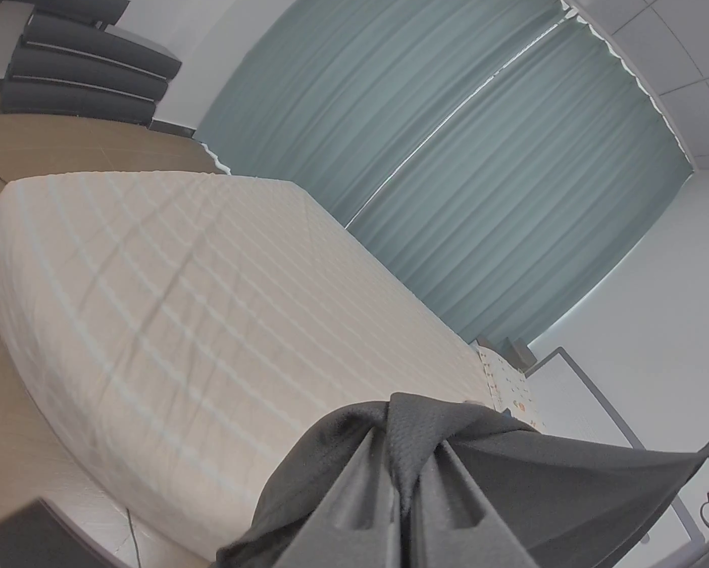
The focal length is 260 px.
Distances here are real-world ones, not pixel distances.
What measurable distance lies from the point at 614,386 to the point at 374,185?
1917 mm

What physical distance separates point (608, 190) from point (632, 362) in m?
1.26

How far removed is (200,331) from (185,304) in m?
0.06

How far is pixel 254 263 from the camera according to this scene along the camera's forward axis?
2.291 feet

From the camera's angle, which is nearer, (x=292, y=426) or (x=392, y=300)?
(x=292, y=426)

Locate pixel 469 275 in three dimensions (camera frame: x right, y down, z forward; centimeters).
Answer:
(81.7, -6.4, 175.1)

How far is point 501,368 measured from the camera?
1309 mm

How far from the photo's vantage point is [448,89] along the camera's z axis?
1437 mm

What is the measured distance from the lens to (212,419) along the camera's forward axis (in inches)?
13.60

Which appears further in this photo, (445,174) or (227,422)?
(445,174)

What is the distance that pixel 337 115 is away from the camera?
168.9 cm

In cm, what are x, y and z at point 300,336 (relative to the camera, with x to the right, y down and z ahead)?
(-12.9, 12.1, 61.0)

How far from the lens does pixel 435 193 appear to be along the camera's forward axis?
1663 millimetres

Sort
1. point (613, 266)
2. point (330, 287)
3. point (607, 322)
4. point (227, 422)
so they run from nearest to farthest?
point (227, 422) → point (330, 287) → point (607, 322) → point (613, 266)

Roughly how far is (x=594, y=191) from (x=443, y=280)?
1321mm

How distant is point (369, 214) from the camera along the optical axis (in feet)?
5.98

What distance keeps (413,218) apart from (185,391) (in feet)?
5.46

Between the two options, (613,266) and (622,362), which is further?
(613,266)

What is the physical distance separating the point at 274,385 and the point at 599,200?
2.22 metres

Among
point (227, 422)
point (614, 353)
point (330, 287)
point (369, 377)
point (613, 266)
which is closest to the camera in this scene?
point (227, 422)

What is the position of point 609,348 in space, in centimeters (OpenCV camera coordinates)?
(146.9, 37.9, 105.1)

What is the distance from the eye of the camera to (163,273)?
46.4 cm

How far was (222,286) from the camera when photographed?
0.56 meters
